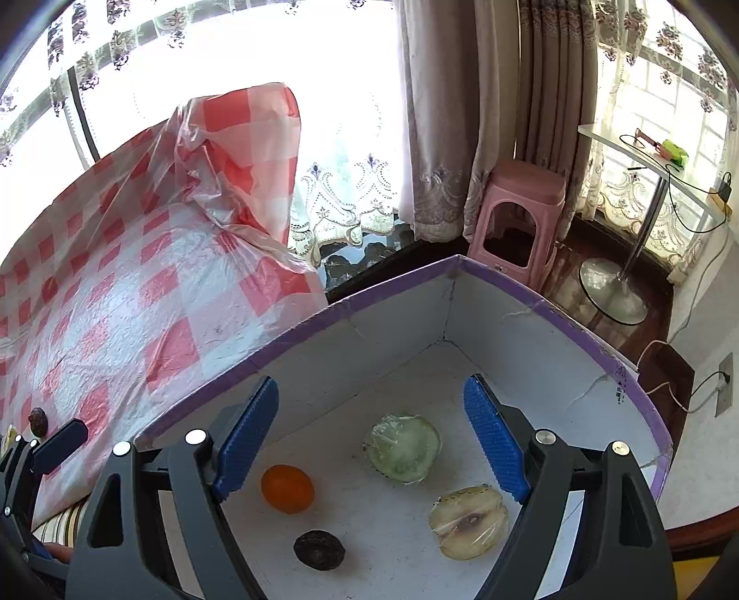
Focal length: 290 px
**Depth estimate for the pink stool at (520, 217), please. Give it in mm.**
1181 millimeters

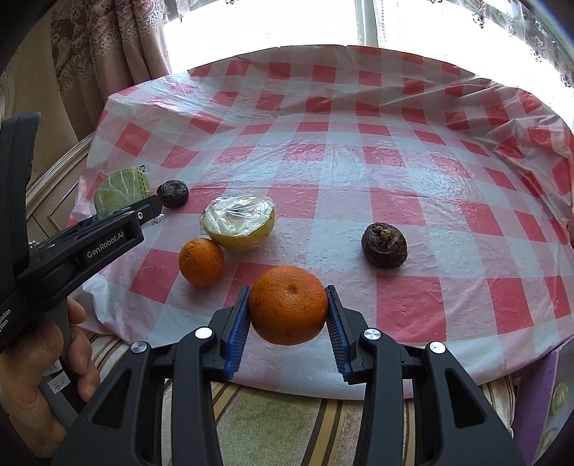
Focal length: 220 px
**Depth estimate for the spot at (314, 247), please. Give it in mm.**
186 millimeters

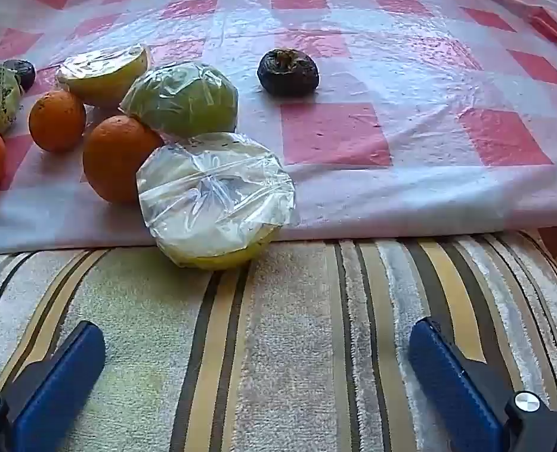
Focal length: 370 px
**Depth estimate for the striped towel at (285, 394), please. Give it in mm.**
94 millimeters

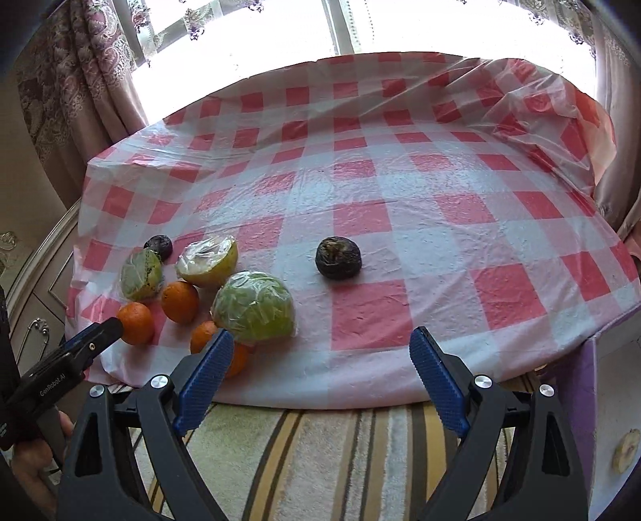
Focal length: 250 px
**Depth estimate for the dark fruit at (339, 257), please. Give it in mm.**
188 millimeters

